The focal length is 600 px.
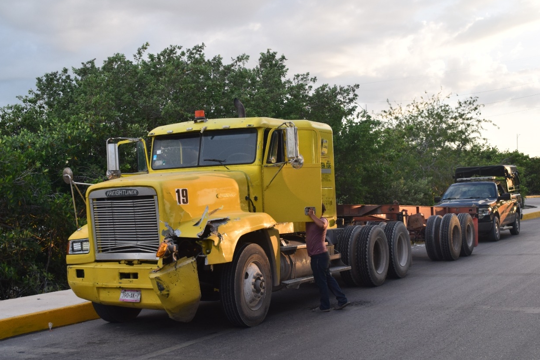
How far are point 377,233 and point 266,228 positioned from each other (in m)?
3.41

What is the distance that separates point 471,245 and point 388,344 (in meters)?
9.65

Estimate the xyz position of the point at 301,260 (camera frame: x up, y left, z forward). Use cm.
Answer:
(-123, -49, 904)

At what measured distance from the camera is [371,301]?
9.26 m

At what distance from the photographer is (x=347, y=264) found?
10417mm

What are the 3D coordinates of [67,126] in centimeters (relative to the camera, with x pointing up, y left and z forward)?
(121, 458, 1345)

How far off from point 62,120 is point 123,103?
13.8ft

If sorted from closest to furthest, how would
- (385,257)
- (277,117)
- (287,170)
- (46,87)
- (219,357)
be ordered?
(219,357)
(287,170)
(385,257)
(277,117)
(46,87)

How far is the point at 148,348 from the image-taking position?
268 inches

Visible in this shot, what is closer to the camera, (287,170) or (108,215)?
(108,215)

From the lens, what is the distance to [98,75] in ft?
66.1

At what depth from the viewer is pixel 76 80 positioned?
2586 centimetres

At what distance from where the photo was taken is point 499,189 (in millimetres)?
19871

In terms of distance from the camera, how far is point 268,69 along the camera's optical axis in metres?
23.7

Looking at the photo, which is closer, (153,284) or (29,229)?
(153,284)

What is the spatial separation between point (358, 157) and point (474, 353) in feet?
49.8

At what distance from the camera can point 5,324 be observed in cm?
749

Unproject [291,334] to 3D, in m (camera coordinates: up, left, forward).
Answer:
(-1.86, -0.25, 7.19)

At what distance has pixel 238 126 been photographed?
8780 mm

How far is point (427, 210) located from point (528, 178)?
157ft

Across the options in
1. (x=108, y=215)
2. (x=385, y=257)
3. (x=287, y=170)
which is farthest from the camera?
(x=385, y=257)

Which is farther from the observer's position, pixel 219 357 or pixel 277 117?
pixel 277 117

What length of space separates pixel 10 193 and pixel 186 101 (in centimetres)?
866
